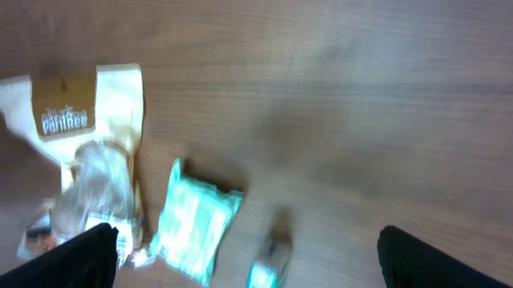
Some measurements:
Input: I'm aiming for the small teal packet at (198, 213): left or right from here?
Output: left
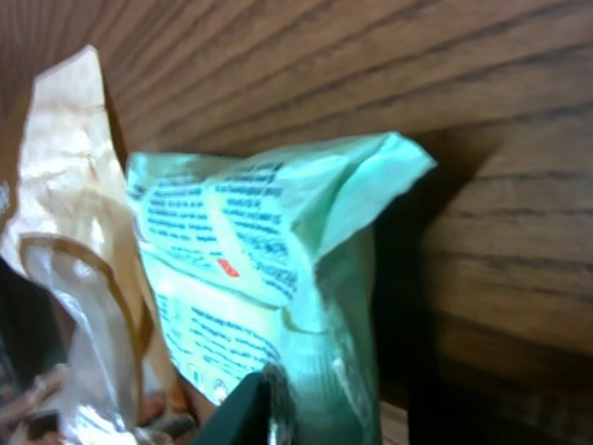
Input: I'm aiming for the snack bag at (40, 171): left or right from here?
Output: left
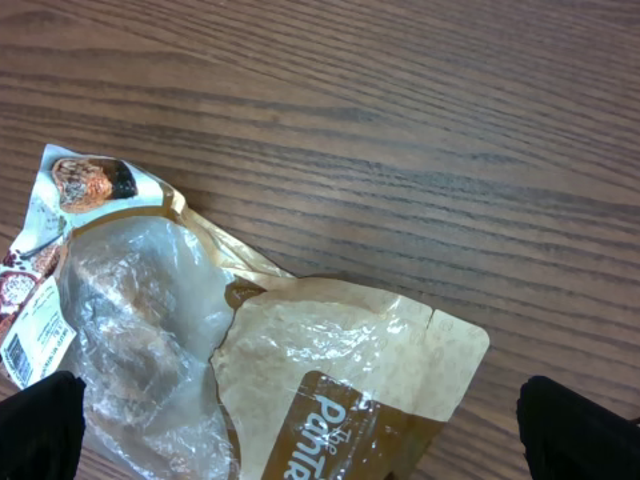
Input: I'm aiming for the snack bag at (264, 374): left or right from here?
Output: left
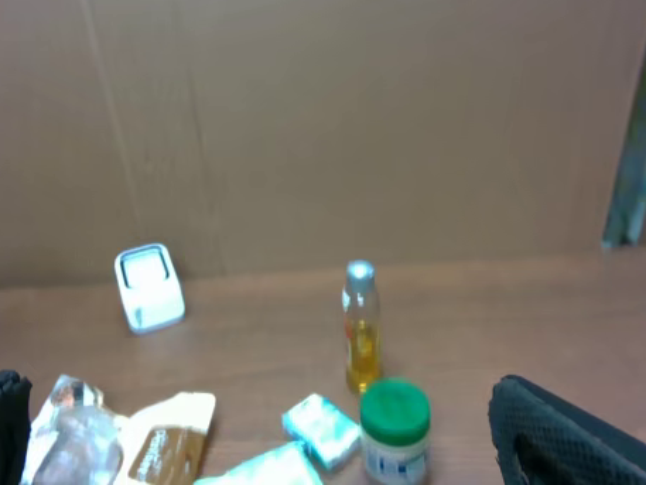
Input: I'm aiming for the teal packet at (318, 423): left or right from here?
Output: right
